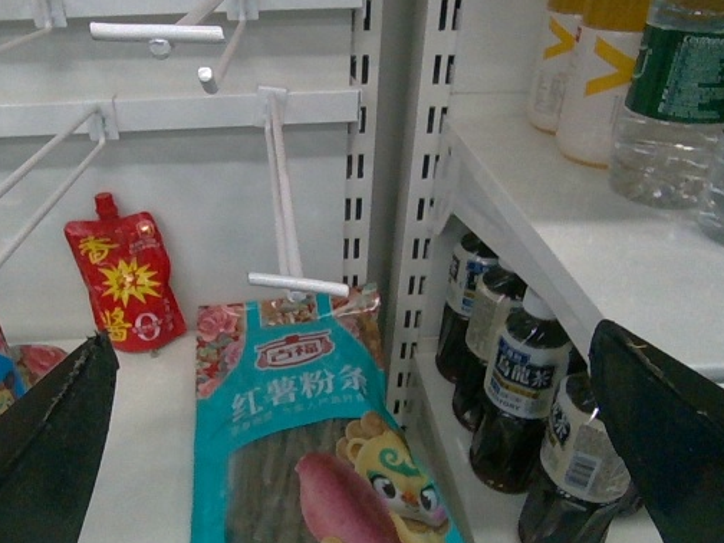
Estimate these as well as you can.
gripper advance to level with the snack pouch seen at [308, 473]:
20.7 centimeters
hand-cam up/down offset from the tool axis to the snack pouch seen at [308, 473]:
30.9 centimeters down
